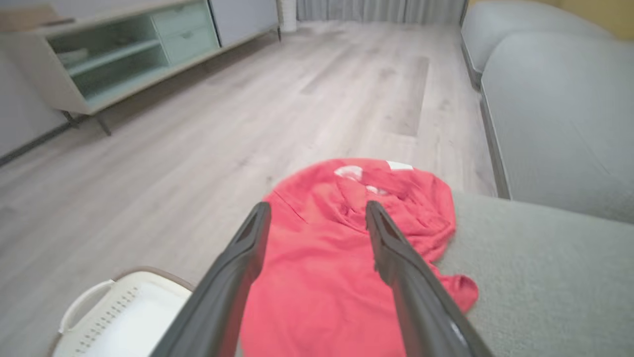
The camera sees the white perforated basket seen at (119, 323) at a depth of 48.8 centimeters.
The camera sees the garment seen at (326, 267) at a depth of 24.5 centimeters.
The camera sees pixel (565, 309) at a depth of 19.8 centimeters.
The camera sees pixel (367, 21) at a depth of 300.9 centimeters.
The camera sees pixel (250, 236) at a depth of 8.4 centimeters.
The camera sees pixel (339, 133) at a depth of 113.4 centimeters.
